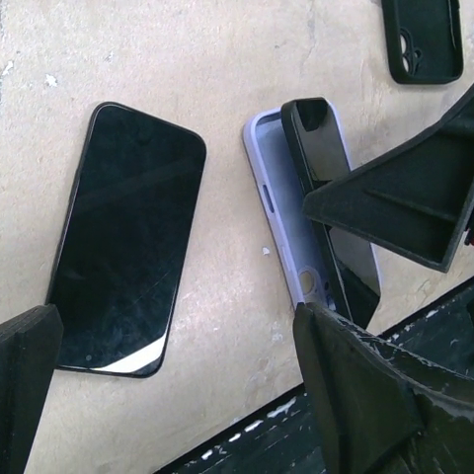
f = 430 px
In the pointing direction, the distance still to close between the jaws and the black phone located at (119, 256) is 7.0 centimeters.
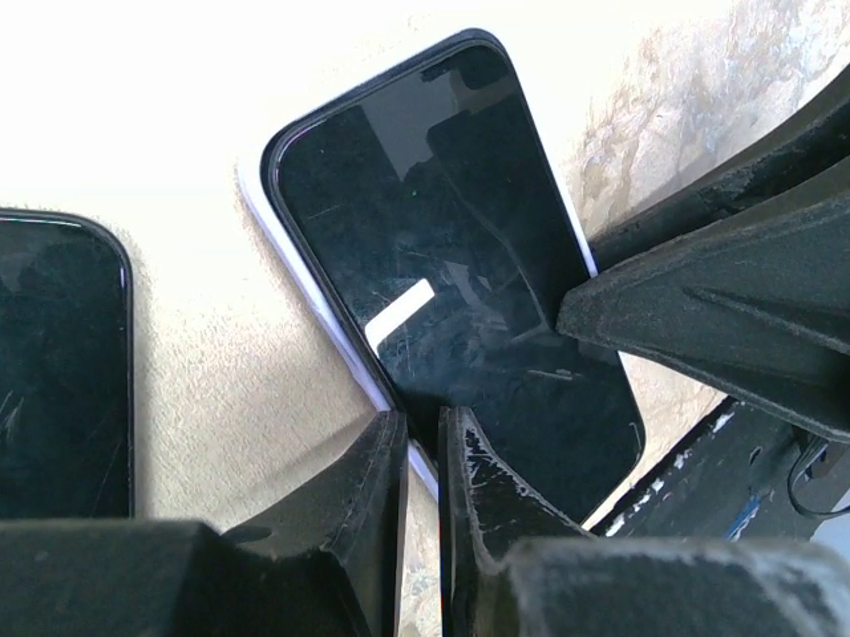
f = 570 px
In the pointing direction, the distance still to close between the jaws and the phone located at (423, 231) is 2.7 centimeters.
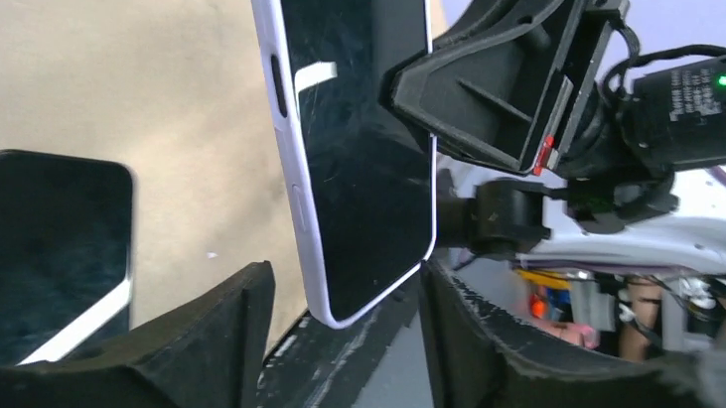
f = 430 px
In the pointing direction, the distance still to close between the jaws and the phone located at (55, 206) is 6.3 centimeters.
